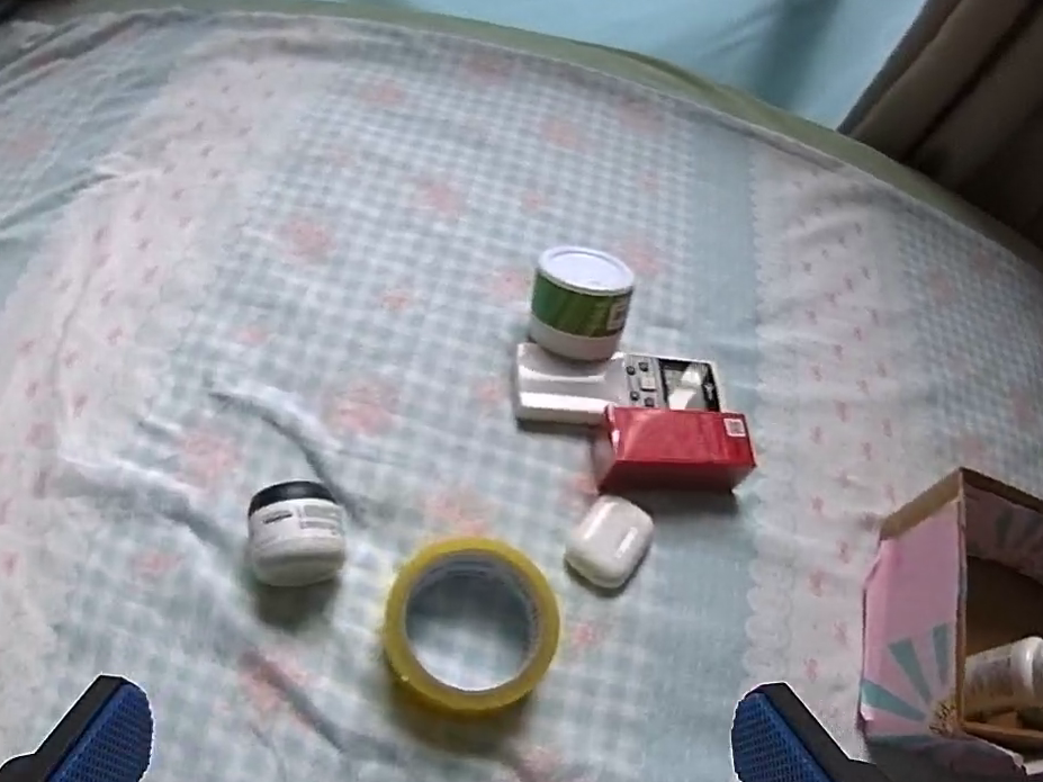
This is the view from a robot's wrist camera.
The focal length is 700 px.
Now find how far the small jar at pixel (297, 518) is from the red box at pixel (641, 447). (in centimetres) 21.4 centimetres
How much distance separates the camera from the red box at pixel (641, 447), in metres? 0.425 metres
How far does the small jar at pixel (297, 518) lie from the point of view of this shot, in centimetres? 37.4 centimetres
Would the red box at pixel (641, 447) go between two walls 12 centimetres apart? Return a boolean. True
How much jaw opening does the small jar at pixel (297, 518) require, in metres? 0.054 metres
